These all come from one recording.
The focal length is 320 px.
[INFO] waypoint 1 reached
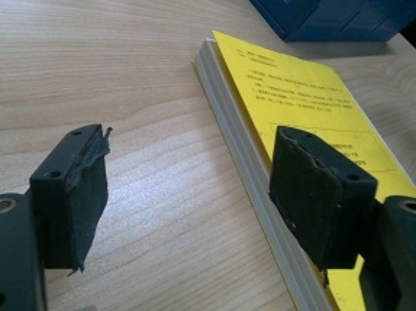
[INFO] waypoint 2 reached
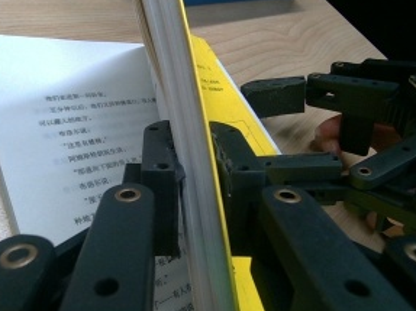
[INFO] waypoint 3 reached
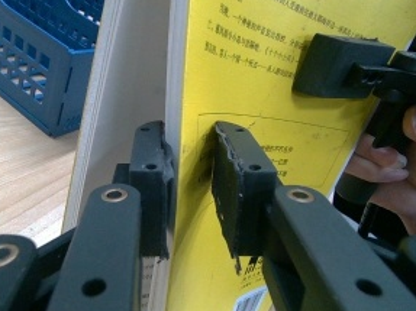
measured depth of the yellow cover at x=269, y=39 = 12 centimeters
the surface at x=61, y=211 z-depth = 23 centimeters
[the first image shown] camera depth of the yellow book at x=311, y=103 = 23 centimeters
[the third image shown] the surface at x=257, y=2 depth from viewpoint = 10 centimeters
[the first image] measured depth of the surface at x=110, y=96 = 17 centimeters
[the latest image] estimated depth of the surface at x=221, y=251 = 14 centimeters
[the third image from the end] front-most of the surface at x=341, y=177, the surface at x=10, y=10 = The surface at x=341, y=177
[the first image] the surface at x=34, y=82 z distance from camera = 15 centimeters
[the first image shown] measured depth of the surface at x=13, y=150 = 12 centimeters
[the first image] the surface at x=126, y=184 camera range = 14 centimeters
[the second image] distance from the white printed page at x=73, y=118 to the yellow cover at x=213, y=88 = 9 centimeters
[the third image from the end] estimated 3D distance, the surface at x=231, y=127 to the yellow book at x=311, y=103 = 7 centimeters
